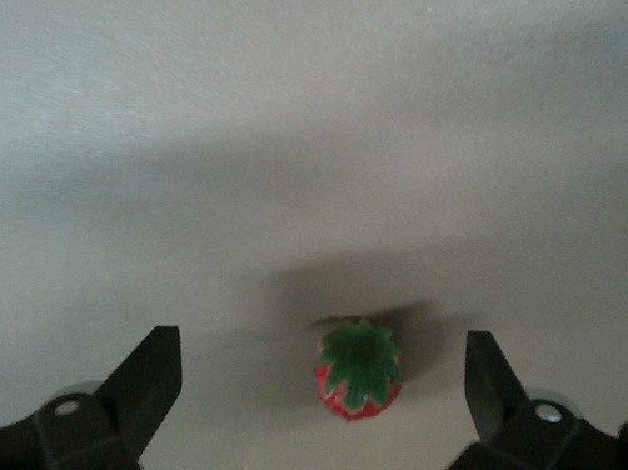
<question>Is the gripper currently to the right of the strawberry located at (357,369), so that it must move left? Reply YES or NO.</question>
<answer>NO</answer>
